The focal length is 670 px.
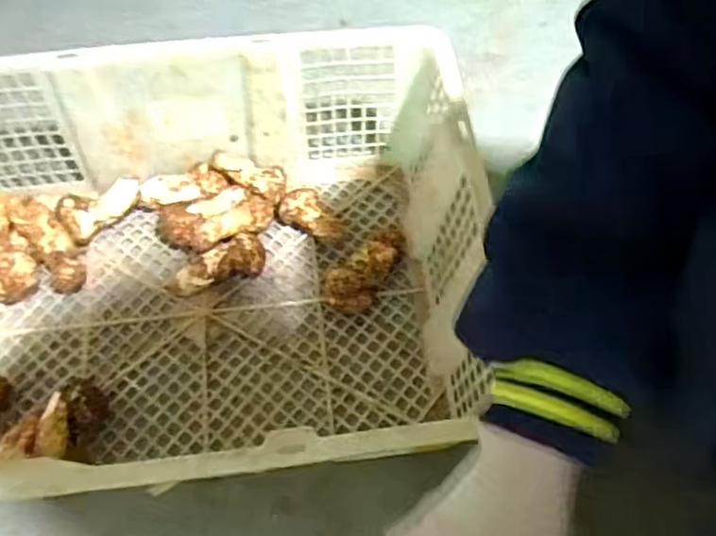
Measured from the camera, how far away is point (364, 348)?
605 millimetres

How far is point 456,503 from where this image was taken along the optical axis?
12.22 inches

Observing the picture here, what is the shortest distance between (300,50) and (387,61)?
76mm

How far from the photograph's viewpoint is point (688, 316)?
26.2cm

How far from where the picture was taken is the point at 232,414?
0.577 m

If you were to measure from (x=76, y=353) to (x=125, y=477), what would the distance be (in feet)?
0.745

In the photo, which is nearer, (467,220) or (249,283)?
(467,220)

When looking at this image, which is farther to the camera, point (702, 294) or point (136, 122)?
point (136, 122)

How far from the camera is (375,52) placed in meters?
0.578

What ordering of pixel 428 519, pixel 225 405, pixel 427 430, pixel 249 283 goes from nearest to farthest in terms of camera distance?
pixel 428 519, pixel 427 430, pixel 225 405, pixel 249 283

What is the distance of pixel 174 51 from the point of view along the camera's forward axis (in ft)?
1.824

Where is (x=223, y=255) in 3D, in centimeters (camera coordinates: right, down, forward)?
(-12.3, -1.2, 61.8)

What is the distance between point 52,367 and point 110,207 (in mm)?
156

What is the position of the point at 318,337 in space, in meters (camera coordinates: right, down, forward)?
(-0.036, 0.063, 0.614)

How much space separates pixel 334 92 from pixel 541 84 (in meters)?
0.255

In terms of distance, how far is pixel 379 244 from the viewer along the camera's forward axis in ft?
2.068

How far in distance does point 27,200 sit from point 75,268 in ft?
0.235

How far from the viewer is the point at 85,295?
2.047 feet

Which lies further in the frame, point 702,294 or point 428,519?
point 428,519

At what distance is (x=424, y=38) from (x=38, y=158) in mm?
378

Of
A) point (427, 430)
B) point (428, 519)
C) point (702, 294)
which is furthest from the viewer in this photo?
point (427, 430)

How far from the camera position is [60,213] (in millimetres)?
615

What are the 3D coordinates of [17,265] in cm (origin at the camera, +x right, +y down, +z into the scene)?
(-30.4, -0.2, 60.3)
